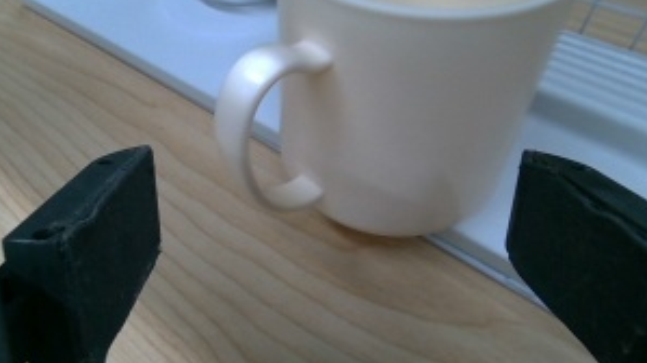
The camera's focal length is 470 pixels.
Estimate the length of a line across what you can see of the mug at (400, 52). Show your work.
Real size: about 7.8 cm
Endpoints: (279, 10), (530, 98)
Apparent size = sqrt((530 - 279)^2 + (98 - 10)^2) = 266 px
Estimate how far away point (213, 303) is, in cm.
17.2
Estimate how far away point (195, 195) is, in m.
0.20
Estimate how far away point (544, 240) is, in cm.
8.8
